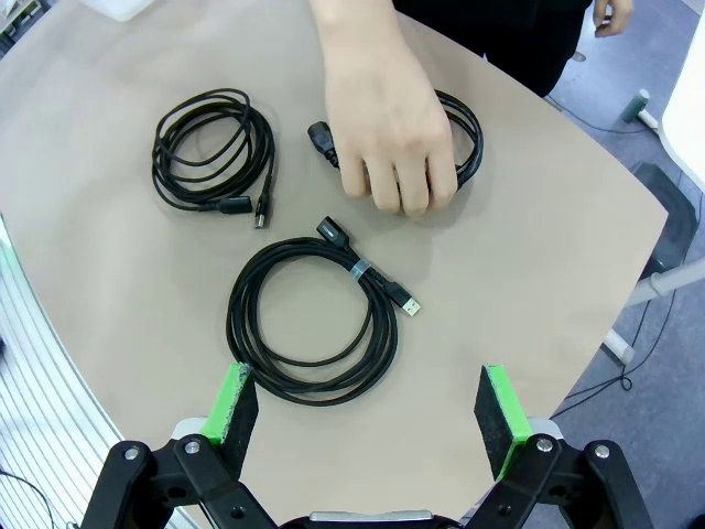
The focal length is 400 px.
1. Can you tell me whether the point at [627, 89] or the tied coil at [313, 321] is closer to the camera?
tied coil at [313, 321]
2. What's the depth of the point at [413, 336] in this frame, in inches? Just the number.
14.0
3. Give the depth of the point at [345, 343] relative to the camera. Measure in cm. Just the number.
36.0
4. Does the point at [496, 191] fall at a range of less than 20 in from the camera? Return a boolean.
True
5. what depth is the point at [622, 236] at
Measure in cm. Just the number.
36.1
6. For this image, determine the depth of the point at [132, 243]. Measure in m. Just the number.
0.401
